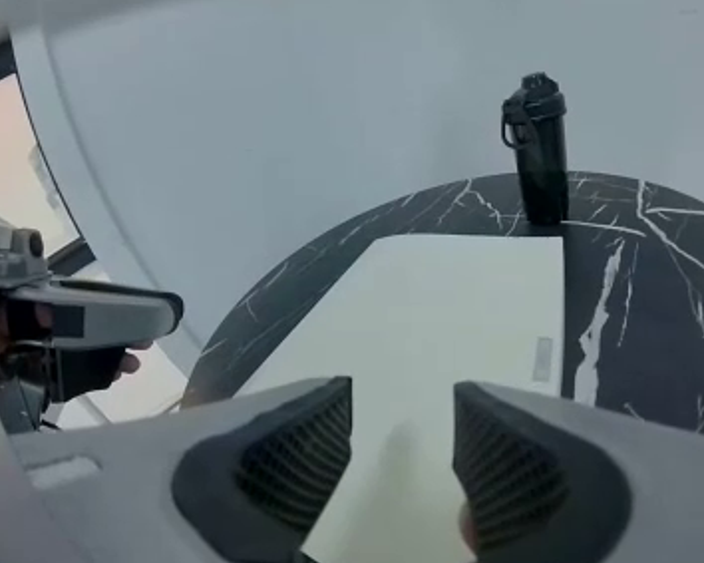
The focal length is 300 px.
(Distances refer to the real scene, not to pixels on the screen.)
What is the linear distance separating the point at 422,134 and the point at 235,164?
71.2 centimetres

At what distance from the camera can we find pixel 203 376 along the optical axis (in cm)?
41.7

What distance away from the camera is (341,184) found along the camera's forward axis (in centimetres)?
127.1

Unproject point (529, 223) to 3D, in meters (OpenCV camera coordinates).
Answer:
(0.283, -0.087, 0.419)

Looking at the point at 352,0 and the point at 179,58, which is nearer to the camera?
the point at 352,0

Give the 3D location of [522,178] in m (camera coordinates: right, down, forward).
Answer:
(0.257, -0.153, 0.390)

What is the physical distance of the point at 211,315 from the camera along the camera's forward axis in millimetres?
1131

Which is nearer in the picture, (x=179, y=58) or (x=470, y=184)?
(x=470, y=184)

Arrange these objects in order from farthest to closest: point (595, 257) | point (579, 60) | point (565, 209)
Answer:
point (579, 60) → point (565, 209) → point (595, 257)

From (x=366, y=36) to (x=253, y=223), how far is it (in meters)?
0.814

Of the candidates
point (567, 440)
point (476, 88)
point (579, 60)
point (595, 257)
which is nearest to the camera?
point (567, 440)

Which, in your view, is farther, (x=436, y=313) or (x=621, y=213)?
(x=621, y=213)

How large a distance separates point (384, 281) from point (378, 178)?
0.899 meters

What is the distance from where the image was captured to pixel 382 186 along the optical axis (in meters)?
1.123

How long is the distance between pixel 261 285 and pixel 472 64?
2.557 ft

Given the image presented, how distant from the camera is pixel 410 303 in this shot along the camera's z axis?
0.267 m

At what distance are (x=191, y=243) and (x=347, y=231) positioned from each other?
0.685 m

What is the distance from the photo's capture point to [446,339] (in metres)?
0.218

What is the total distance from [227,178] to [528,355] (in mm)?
1158

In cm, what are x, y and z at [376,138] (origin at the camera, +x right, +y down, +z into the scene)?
(8.3, -52.7, 102.1)

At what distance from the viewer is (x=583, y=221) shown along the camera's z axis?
1.199ft

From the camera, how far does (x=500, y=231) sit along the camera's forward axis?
1.413 ft

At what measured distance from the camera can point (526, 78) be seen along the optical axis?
31.4 centimetres
